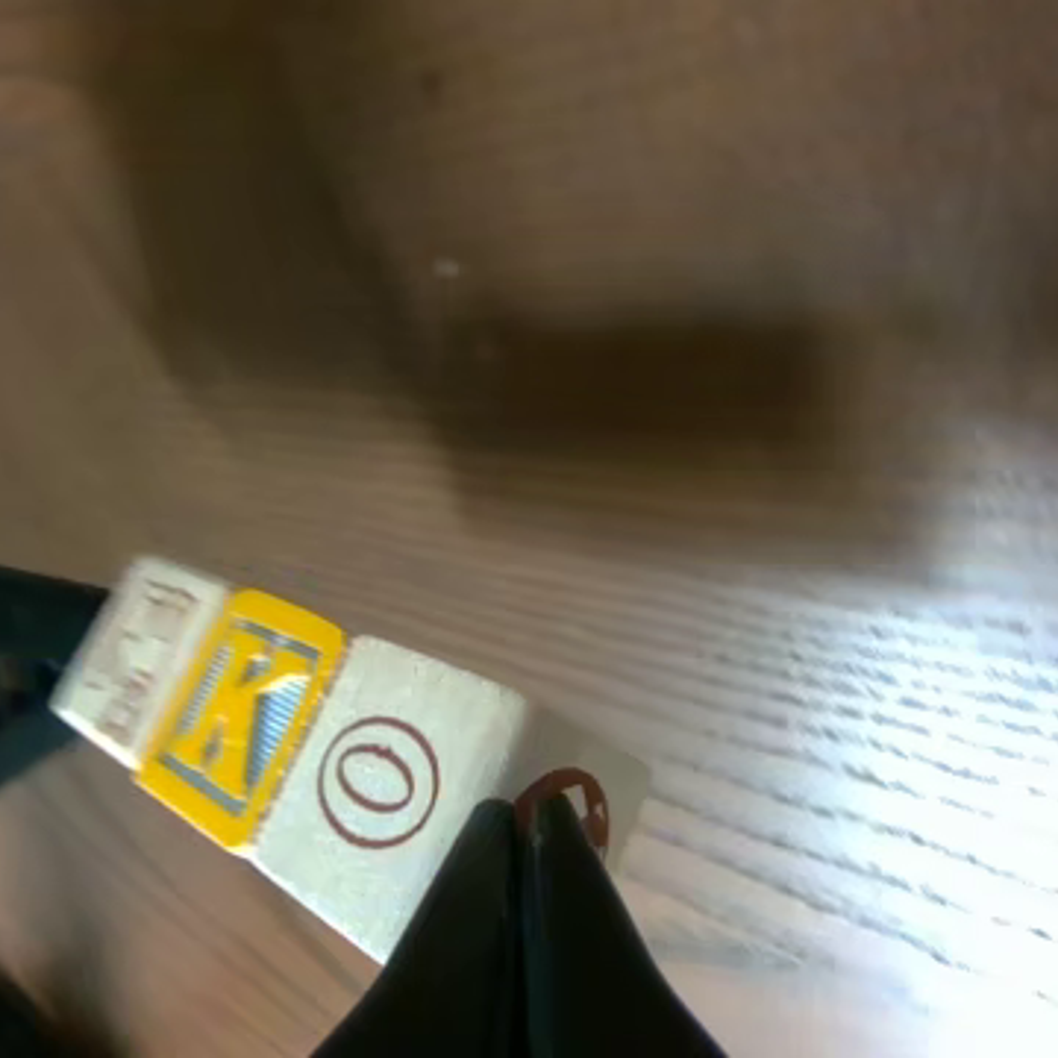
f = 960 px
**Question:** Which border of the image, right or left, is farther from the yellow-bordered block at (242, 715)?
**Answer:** Right.

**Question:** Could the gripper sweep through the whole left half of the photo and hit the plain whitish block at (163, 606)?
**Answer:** Yes.

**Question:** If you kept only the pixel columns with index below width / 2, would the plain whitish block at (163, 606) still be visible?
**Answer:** Yes.

